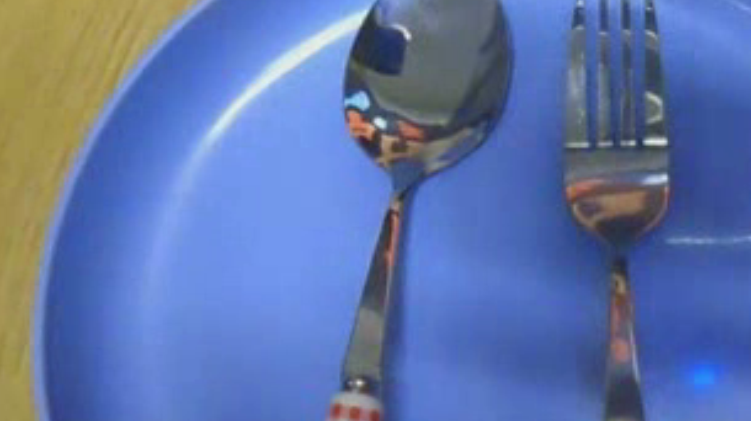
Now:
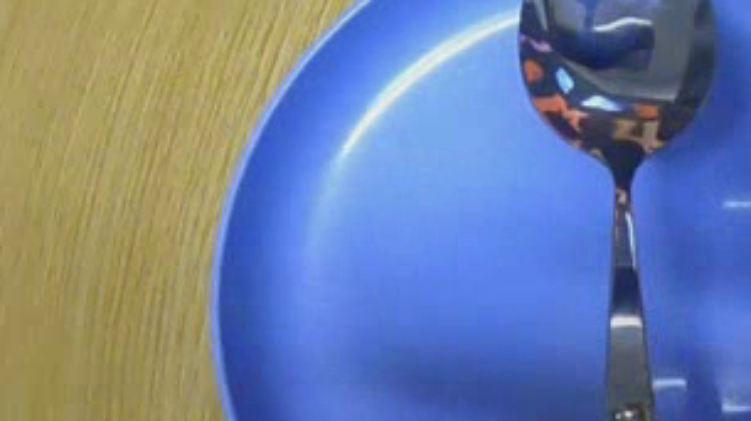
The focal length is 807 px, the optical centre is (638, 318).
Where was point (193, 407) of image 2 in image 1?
out of view
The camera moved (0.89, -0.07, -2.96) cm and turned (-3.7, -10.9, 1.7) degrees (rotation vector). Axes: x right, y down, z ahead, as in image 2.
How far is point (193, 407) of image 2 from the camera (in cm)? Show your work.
Match in image 1: out of view, so can't triangulate
Depth ≈ 22.6 cm
